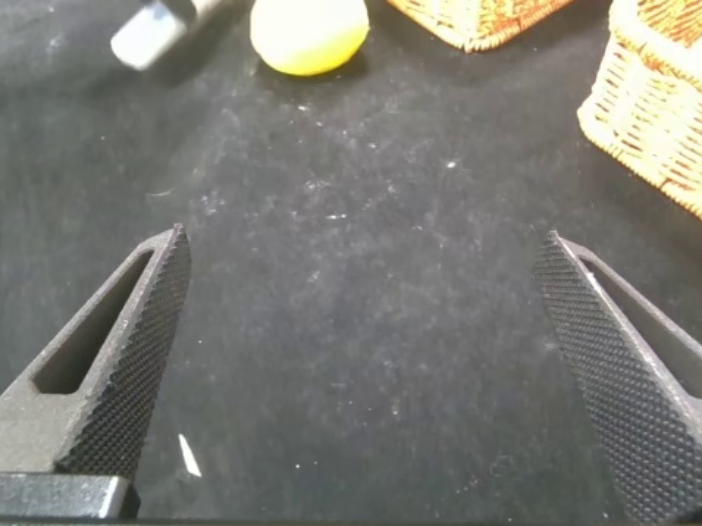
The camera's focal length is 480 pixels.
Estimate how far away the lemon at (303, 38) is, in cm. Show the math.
True size ≈ 8.0 cm
Endpoints: (251, 38), (364, 38)
Size in pixels = 364 − 251 = 113 px
Distance from the camera = focal length × true size / size in pixels = 480 × 8.0 / 113 = 34.0 cm
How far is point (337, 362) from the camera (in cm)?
23.7
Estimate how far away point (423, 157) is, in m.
0.292
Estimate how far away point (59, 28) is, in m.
0.464
